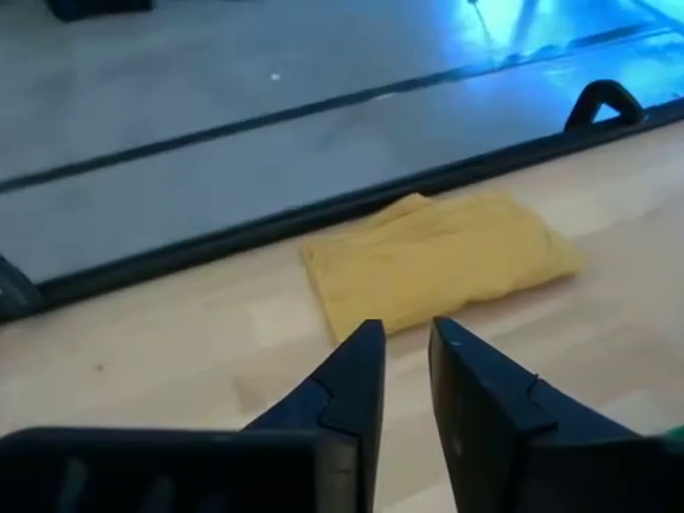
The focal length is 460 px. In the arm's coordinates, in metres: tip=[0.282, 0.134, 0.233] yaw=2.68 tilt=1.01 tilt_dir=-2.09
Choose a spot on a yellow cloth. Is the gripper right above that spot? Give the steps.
Yellow cloth: at (435, 255)
Going straight down, the gripper lands: below the picture
Gap right in the picture: about 0.083 m
Gap up in the picture: about 0.206 m
Picture right, in the arm's axes = (cos(yaw), sin(yaw)) = (cos(2.68), sin(2.68)) = (-0.895, 0.445)
Picture up, in the arm's axes = (-sin(yaw), cos(yaw)) = (-0.445, -0.895)
Move = gap right * picture right + gap up * picture up = 0.083 * (-0.895, 0.445) + 0.206 * (-0.445, -0.895) = (-0.166, -0.147) m
Target = tip + move = (0.282, 0.134) + (-0.166, -0.147) = (0.116, -0.013) m
Distance to move = sqrt((-0.166)^2 + (-0.147)^2) = 0.222 m
Lined up (within 0.02 m)? 0.222 >= 0.02, so no
